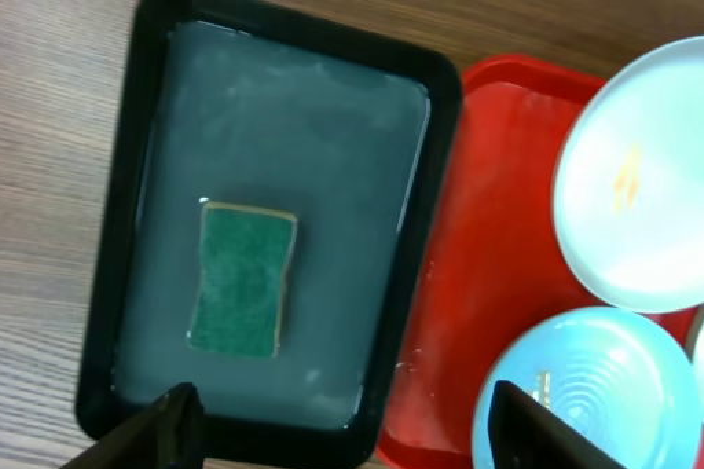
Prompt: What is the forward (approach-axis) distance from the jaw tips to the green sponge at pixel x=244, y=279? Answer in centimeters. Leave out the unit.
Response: 16.5

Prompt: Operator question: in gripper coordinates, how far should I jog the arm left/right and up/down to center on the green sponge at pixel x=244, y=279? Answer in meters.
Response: left: 0.062, then down: 0.064

